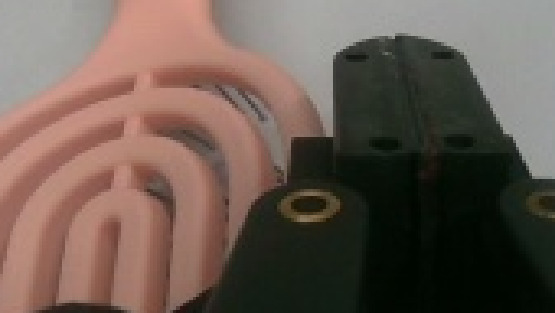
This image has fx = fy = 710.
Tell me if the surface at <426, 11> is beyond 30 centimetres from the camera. Nope.
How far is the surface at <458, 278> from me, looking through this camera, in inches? 3 inches.
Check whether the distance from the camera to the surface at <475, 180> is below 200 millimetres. Yep.
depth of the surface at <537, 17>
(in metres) 0.15 metres.
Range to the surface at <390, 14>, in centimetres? 16 centimetres.
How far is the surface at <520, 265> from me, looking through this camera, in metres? 0.07 metres.
